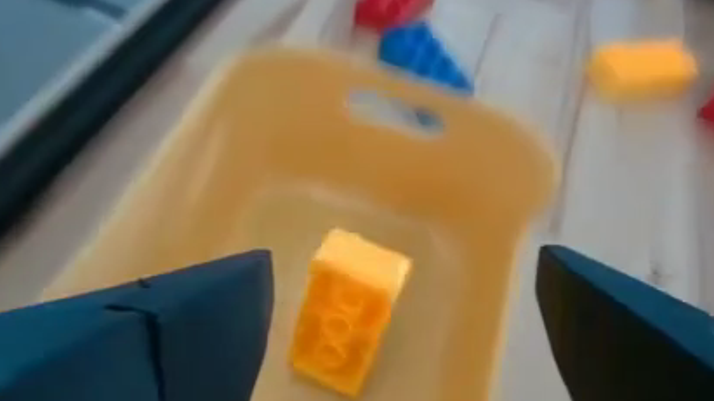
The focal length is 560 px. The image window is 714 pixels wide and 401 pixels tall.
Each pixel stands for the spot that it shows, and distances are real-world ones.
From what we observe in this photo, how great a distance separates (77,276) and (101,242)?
0.01 meters

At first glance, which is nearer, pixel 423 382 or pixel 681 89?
pixel 423 382

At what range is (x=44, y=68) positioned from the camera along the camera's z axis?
140.3 cm

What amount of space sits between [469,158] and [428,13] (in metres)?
0.19

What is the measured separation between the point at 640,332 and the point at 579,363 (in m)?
0.02

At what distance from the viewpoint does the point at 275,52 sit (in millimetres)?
233

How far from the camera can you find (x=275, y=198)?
10.89 inches

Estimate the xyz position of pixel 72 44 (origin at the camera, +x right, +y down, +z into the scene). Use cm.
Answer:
(-75.5, -41.5, 146.1)

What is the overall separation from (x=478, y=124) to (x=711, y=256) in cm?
16.8

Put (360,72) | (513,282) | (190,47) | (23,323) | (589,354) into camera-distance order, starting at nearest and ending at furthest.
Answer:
1. (23,323)
2. (589,354)
3. (513,282)
4. (360,72)
5. (190,47)

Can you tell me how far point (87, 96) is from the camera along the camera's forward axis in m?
0.29

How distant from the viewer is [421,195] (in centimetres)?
27.0

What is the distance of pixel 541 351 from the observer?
0.26 meters

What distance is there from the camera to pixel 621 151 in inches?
13.31

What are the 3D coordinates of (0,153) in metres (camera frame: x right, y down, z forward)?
(-0.168, -0.022, 0.261)

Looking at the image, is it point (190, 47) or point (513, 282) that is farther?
point (190, 47)

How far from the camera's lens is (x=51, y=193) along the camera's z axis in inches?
10.59

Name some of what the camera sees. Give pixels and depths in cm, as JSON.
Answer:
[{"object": "yellow block", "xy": [350, 311], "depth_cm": 21.0}, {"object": "orange bin", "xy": [490, 155], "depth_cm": 23.7}]
